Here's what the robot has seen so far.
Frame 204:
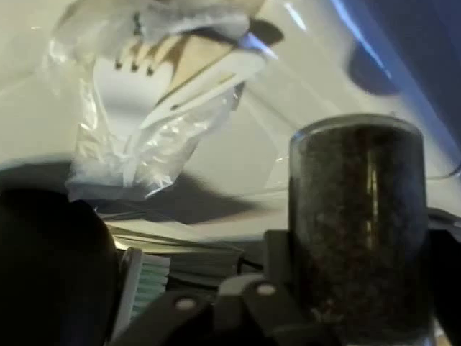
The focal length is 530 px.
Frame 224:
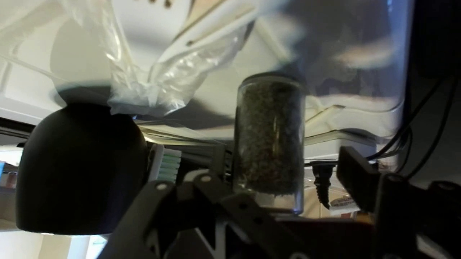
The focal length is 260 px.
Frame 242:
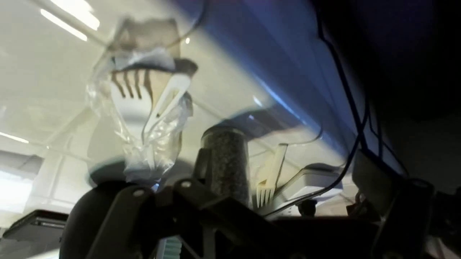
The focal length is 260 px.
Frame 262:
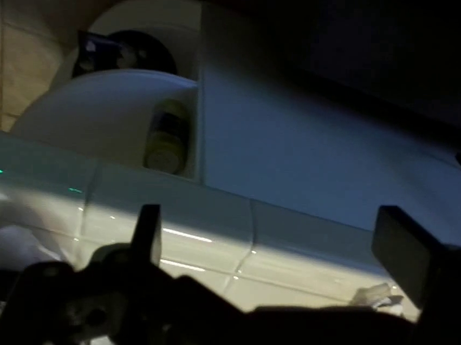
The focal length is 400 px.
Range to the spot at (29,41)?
approx. 1.159 m
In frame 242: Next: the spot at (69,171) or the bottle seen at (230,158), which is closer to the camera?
the bottle seen at (230,158)
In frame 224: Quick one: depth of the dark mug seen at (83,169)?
approx. 0.201 m
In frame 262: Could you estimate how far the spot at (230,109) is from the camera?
approx. 0.555 m
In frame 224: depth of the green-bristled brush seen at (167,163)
approx. 0.285 m
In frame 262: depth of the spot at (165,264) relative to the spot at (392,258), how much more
approx. 0.220 m
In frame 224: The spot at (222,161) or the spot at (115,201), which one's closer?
the spot at (222,161)
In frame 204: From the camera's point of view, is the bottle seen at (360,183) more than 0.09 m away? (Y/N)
Y
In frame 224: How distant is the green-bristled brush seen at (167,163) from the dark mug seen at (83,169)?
approx. 0.095 m
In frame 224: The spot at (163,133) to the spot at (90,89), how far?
approx. 0.136 m
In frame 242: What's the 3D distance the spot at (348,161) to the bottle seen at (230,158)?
approx. 0.149 m
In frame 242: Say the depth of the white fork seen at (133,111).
approx. 0.187 m
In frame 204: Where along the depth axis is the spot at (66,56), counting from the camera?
approx. 0.171 m
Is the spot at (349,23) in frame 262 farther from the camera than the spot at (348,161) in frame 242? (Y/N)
Y
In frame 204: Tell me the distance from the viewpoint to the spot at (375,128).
approx. 0.147 m
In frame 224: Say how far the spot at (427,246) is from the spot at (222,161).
approx. 0.099 m
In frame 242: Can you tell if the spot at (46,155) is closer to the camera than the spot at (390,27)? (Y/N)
Y
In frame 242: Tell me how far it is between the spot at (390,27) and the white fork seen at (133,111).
approx. 0.527 m
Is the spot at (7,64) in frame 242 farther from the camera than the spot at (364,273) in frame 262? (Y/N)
N
